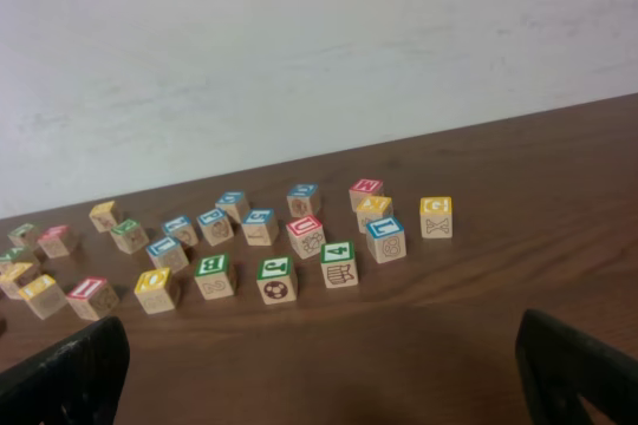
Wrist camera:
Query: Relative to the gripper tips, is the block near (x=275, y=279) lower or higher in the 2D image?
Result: Higher
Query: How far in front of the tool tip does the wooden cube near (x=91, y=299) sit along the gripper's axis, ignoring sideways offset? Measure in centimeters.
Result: 22.4 centimeters
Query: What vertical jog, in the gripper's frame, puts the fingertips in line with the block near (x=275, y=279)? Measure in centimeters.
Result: Down by 12.4 centimeters
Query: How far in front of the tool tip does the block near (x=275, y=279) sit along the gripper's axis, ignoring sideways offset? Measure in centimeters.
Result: 21.0 centimeters
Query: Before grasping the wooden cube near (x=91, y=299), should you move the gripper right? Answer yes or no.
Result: No
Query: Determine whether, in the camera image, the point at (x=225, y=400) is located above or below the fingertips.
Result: Below
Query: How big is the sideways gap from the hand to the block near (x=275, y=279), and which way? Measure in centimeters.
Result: Left by 3.6 centimeters
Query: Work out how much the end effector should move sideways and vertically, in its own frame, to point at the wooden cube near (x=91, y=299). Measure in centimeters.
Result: Left by 21.7 centimeters and down by 15.9 centimeters
